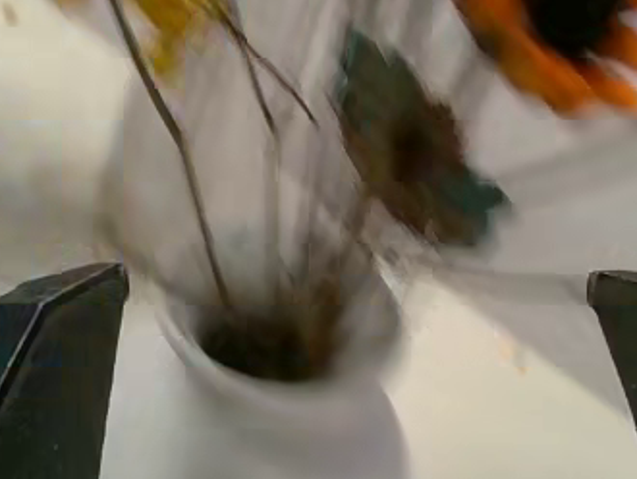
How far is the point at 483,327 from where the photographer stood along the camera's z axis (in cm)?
38.7

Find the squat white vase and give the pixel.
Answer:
(275, 416)

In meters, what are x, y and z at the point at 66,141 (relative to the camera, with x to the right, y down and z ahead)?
(-0.138, -0.054, 0.415)

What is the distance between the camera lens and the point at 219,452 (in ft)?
0.939

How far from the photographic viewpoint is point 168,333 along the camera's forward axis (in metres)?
0.316

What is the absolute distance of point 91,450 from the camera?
0.088 metres

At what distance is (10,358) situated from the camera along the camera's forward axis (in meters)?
0.068

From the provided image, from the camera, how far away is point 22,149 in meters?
0.400

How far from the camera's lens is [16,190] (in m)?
0.372

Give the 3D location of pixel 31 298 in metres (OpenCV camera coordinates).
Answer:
(-0.030, 0.006, 0.079)

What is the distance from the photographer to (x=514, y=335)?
39.1cm
